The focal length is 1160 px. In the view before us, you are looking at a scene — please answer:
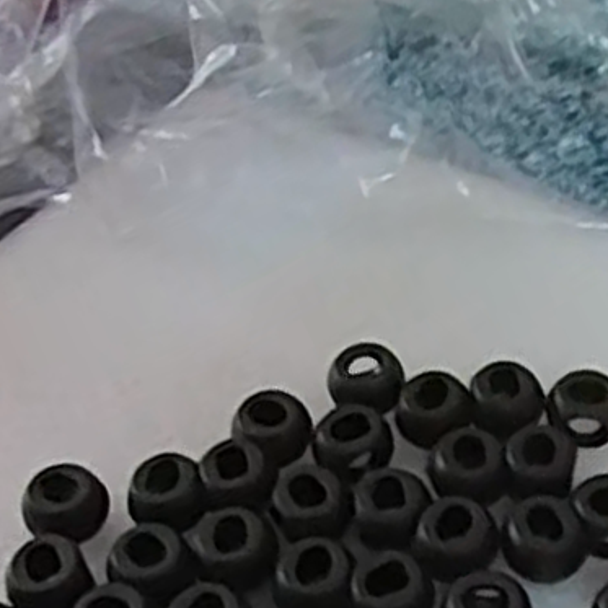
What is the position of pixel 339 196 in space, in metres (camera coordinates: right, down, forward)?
(0.010, -0.030, 0.323)

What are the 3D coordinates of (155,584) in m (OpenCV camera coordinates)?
(-0.029, 0.056, 0.231)

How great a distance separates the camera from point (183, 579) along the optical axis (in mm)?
231

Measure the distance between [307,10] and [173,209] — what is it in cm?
6.5

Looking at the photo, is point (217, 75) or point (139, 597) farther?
point (217, 75)

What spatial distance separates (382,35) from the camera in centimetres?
32.6

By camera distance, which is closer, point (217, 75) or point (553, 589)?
point (553, 589)

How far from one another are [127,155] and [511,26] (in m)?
0.110

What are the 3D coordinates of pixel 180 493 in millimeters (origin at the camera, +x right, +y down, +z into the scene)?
(-26, 40, 247)

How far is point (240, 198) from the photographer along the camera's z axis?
31.9cm

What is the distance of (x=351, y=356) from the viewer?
269 millimetres

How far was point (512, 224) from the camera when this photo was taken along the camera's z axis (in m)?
0.301

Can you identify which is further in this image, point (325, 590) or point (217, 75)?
point (217, 75)

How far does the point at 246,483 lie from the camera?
0.247 m

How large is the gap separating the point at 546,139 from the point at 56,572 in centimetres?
18.1

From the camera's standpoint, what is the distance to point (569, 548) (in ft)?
0.751

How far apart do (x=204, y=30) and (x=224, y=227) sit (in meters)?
0.053

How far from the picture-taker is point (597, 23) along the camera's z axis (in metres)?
0.325

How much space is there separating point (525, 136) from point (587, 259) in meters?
0.050

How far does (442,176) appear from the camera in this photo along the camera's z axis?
308mm
